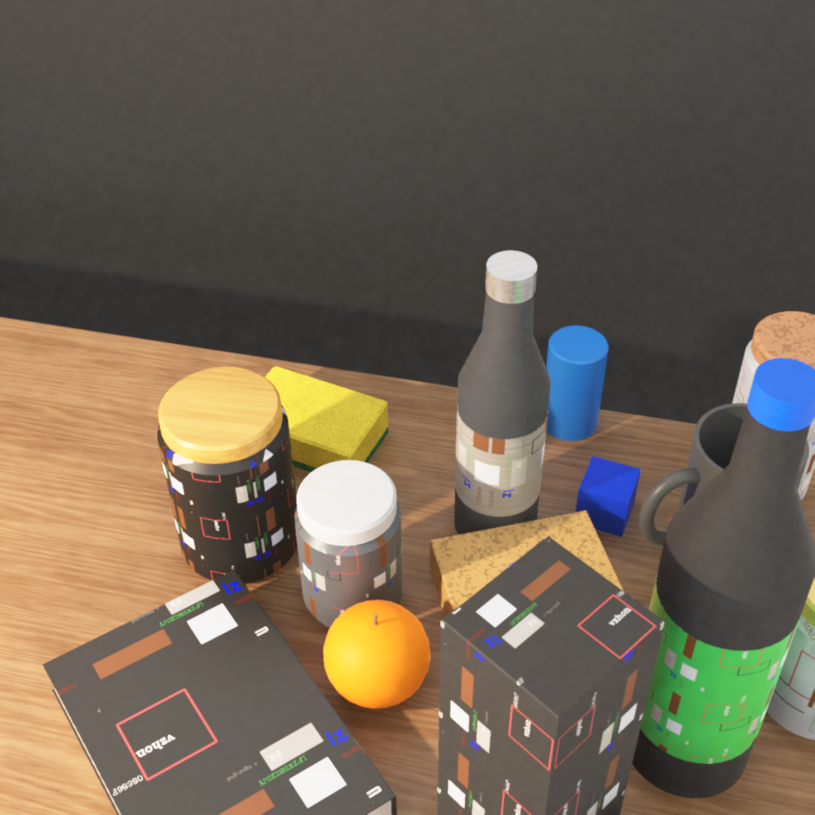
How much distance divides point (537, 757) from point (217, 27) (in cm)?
85.1

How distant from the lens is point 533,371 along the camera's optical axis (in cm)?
74.4

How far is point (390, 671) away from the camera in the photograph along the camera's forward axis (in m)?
0.71

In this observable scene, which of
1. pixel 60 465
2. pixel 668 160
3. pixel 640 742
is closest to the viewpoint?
pixel 640 742

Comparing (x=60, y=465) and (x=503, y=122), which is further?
(x=503, y=122)

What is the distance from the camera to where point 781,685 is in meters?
0.72

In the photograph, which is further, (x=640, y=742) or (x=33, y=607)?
(x=33, y=607)

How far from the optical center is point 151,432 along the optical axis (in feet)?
3.07

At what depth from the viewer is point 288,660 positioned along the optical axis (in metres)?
0.74

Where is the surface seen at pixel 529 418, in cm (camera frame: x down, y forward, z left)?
(0.7, 75.7, -7.8)

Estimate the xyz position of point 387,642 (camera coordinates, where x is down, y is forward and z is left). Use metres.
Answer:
(0.142, 0.717, 0.012)

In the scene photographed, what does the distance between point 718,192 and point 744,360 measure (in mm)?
395

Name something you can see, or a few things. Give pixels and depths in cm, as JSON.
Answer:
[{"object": "cylinder", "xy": [575, 381], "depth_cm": 88.0}, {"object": "block", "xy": [608, 495], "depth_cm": 83.5}]

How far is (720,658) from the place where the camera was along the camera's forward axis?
1.999ft

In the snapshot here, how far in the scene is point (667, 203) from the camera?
3.866ft

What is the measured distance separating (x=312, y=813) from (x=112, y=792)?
116mm

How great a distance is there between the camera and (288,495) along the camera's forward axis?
0.80m

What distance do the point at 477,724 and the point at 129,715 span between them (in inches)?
9.69
